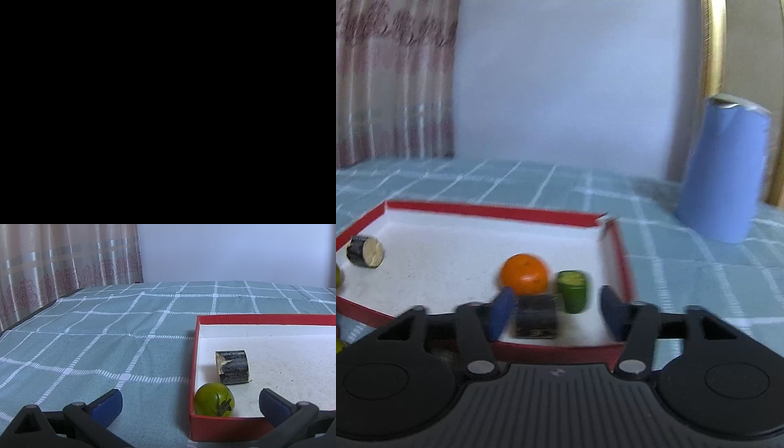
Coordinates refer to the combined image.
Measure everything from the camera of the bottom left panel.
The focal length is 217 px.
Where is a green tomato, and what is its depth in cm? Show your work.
Pixel: (214, 399)
Edges: (193, 399), (234, 399)
Apparent span = 234 - 193 = 41 px
Actual span ≈ 3.3 cm
Depth = focal length · actual span / apparent span = 217 · 3.3 / 41 = 17.5 cm
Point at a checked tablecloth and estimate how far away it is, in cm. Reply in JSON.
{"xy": [95, 335], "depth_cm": 33.9}
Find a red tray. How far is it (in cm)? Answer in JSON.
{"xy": [281, 318], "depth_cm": 30.3}
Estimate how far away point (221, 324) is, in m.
0.309
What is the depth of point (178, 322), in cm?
37.4
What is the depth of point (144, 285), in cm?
65.6
